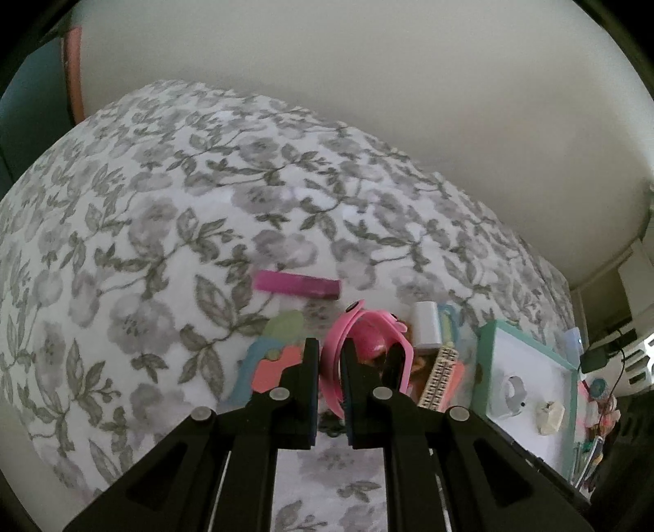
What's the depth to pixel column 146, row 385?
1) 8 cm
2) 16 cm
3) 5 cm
2)
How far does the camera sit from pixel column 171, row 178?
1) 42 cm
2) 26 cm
2)
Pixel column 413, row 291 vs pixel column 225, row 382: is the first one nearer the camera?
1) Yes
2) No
2)
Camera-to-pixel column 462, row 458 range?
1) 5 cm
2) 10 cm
1)
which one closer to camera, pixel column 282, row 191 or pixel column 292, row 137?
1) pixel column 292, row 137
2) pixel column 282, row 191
2)
